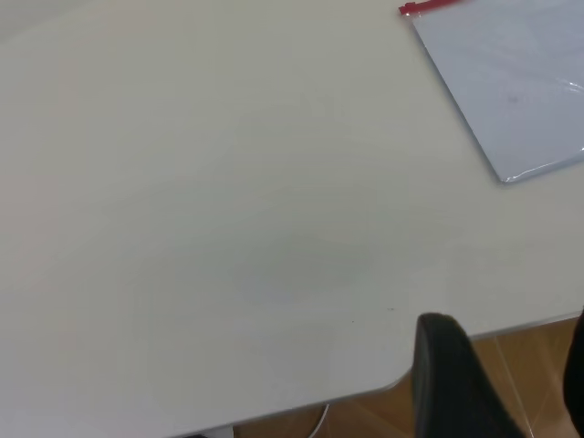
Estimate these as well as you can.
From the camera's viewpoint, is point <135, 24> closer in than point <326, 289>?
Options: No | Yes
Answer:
No
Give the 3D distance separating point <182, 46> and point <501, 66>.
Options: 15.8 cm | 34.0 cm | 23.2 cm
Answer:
34.0 cm
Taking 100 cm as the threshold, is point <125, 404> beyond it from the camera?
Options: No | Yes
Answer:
No
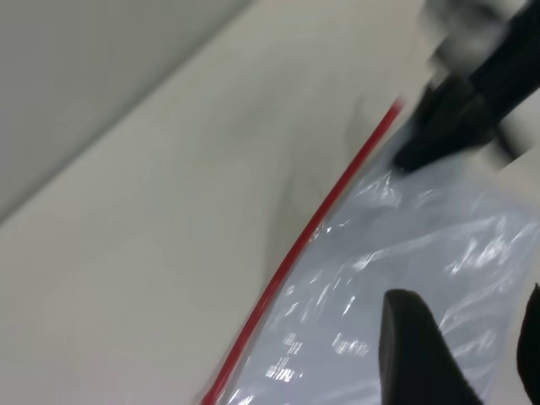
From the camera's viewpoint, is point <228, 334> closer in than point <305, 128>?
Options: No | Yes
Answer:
Yes
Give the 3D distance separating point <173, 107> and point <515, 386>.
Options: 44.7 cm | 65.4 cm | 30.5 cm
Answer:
44.7 cm
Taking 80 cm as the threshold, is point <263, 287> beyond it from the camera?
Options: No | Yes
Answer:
No
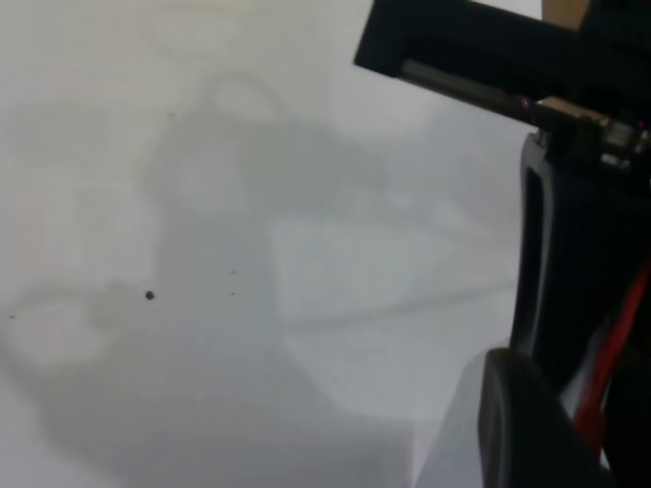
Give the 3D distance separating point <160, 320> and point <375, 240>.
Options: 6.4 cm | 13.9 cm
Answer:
13.9 cm
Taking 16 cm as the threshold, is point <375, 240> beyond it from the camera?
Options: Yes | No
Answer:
Yes
